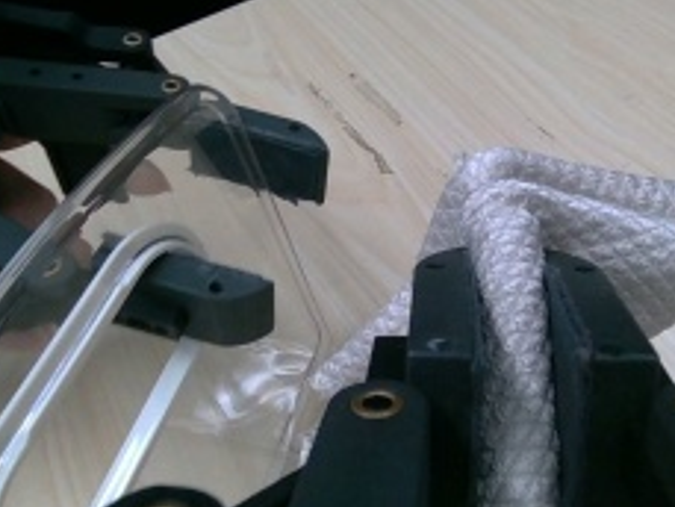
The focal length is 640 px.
* **pixel (125, 366) camera distance:** 284 mm
* **pixel (546, 452) camera range:** 79 mm
* **depth reading for pixel (425, 207):** 305 mm
* **pixel (393, 431) depth value:** 64 mm
